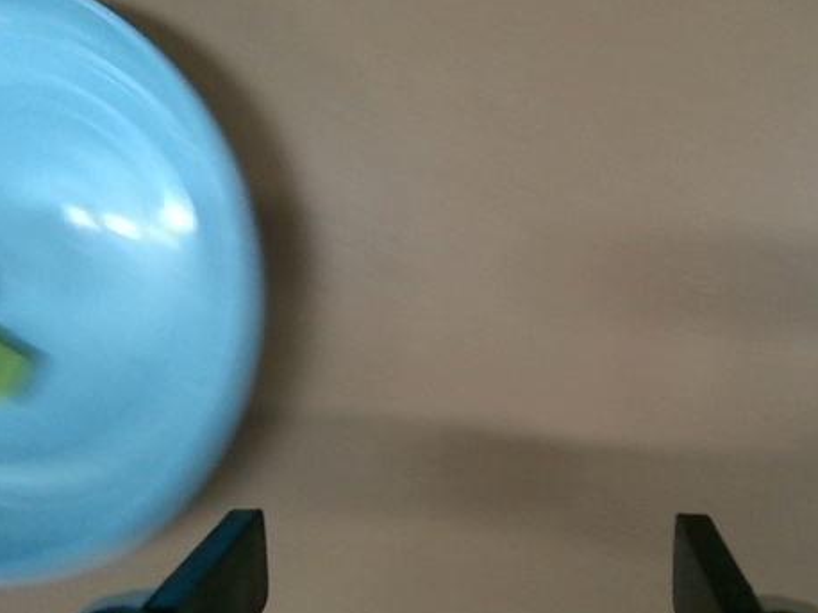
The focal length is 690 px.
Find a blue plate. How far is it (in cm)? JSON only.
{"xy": [97, 345], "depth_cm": 23.3}
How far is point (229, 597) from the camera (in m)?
0.131
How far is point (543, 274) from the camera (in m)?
0.227
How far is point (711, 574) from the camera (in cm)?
12.3
